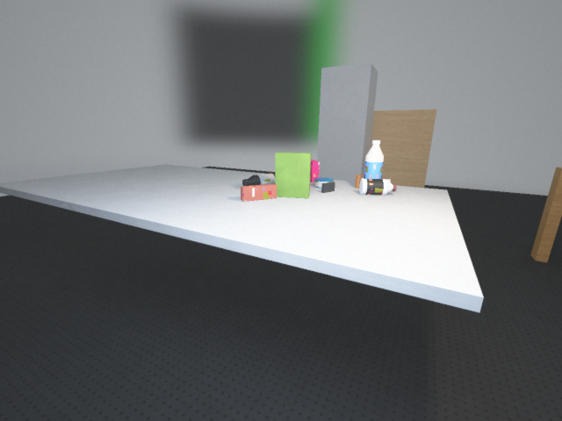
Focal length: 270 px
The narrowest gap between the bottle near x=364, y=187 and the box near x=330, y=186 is 96mm.
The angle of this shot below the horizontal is 16 degrees.
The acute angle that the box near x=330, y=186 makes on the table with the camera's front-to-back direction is 51 degrees.
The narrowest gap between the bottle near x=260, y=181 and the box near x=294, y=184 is 115mm.
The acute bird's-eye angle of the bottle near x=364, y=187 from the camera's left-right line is 5 degrees.
